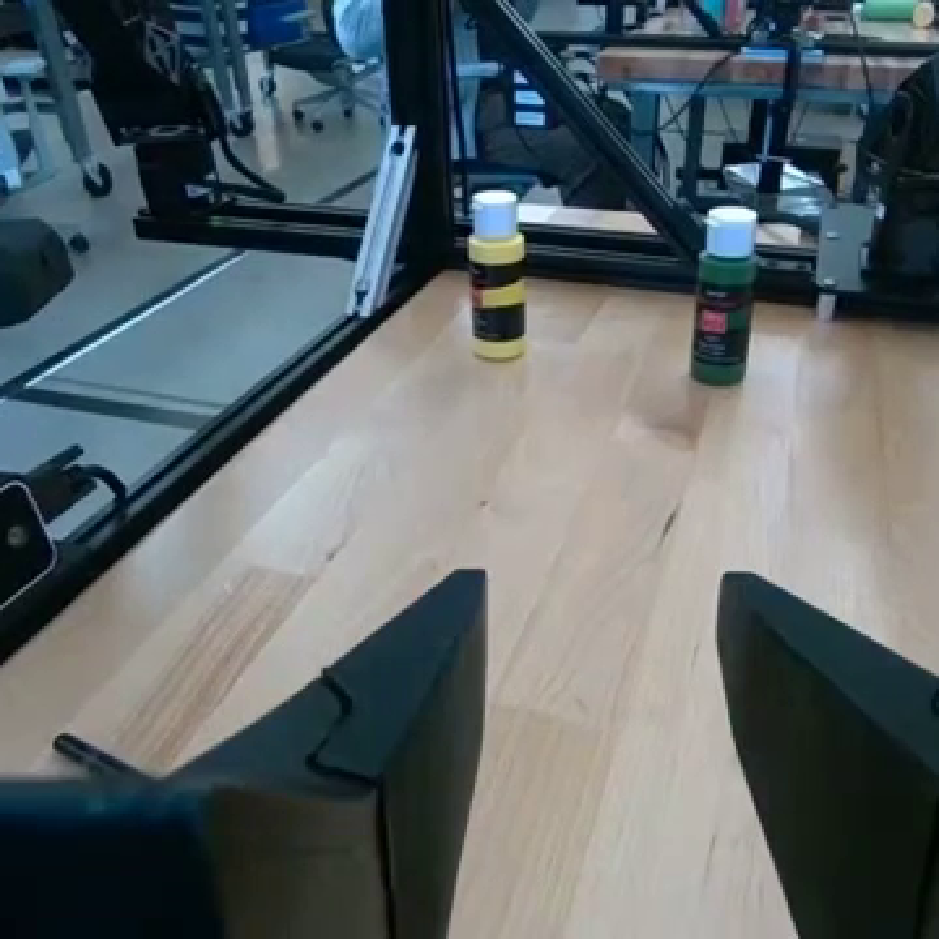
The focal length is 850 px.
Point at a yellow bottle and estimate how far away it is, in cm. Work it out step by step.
Position in the image: (496, 275)
Endpoints: (496, 191), (496, 361)
Apparent size = 361 - 191 = 170 px
Physical size ≈ 10.2 cm
Depth = focal length * physical size / apparent size = 850 * 10.2 / 170 = 51.0 cm
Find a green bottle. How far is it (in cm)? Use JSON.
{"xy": [729, 296], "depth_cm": 47.9}
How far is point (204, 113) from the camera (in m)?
0.683
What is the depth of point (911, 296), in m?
0.570
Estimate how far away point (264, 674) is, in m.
0.316
